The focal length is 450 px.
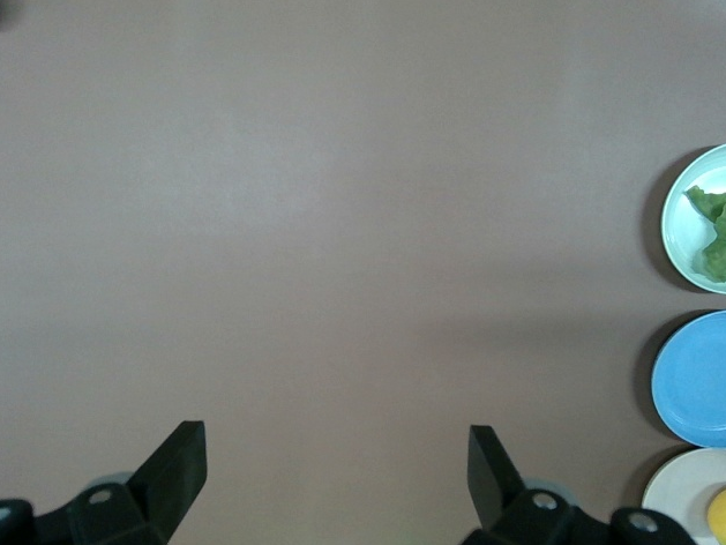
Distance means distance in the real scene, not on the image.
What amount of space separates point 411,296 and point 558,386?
248 mm

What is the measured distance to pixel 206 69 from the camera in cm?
60.3

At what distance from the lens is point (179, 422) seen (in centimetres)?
66.6

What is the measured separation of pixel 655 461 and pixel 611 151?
0.448 meters

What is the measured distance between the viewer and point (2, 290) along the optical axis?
2.145 ft

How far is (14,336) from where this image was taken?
66.2cm

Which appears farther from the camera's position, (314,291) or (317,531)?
(317,531)

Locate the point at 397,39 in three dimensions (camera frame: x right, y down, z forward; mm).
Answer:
(46, -305, 588)

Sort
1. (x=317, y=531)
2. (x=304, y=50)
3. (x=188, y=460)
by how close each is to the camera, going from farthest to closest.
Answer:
(x=317, y=531) > (x=304, y=50) > (x=188, y=460)

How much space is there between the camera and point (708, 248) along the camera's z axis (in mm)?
594

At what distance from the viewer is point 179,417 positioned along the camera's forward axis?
2.181 feet

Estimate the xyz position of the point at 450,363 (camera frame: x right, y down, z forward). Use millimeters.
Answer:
(125, 129, 636)

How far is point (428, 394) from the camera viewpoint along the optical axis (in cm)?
64.3

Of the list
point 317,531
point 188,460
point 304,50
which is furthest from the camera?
point 317,531

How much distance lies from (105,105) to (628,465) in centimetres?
90.1

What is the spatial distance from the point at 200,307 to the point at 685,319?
2.242 feet

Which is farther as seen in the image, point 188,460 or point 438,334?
point 438,334

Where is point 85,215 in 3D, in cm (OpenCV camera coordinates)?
(-39.4, -8.1, 63.5)

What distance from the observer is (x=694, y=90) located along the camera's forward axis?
0.577 meters

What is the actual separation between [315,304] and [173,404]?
0.265 meters

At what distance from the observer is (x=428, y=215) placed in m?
0.613

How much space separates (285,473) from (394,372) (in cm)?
22.8

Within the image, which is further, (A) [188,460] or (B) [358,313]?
(B) [358,313]
